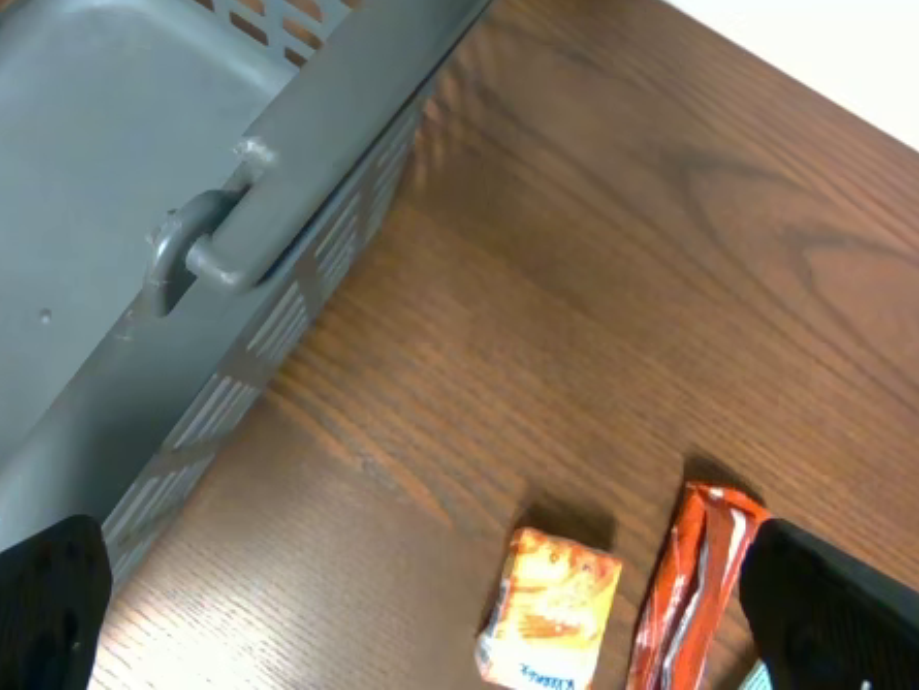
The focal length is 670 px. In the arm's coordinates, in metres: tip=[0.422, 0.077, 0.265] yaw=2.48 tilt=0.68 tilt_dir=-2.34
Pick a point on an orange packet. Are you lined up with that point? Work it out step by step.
Orange packet: pixel (542, 639)
Going straight down, the gripper lands at: (373, 493)
Offset right in the image ≈ 0.082 m
Offset up in the image ≈ -0.068 m
Image right, in the arm's axes = (cos(yaw), sin(yaw)) = (cos(2.48), sin(2.48)) = (-0.789, 0.614)
Image up, in the arm's axes = (-sin(yaw), cos(yaw)) = (-0.614, -0.789)
Move = offset right × image right + offset up × image up = 0.082 × (-0.789, 0.614) + (-0.068) × (-0.614, -0.789) = (-0.023, 0.104) m
Target = tip + move = (0.422, 0.077) + (-0.023, 0.104) = (0.399, 0.181) m
Distance to move = √((-0.023)² + 0.104²) = 0.107 m
Lined up (within 0.02 m)? 0.107 ≥ 0.02, so no
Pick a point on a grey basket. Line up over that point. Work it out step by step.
Grey basket: pixel (73, 195)
Going straight down, the gripper lands at: (373, 493)
Offset right in the image ≈ -0.154 m
Offset up in the image ≈ 0.145 m
Image right, in the arm's axes = (cos(yaw), sin(yaw)) = (cos(2.48), sin(2.48)) = (-0.789, 0.614)
Image up, in the arm's axes = (-sin(yaw), cos(yaw)) = (-0.614, -0.789)
Move = offset right × image right + offset up × image up = -0.154 × (-0.789, 0.614) + 0.145 × (-0.614, -0.789) = (0.032, -0.209) m
Target = tip + move = (0.422, 0.077) + (0.032, -0.209) = (0.454, -0.132) m
Distance to move = √(0.032² + (-0.209)²) = 0.211 m
Lined up to begin with (within 0.02 m)? 0.211 ≥ 0.02, so no
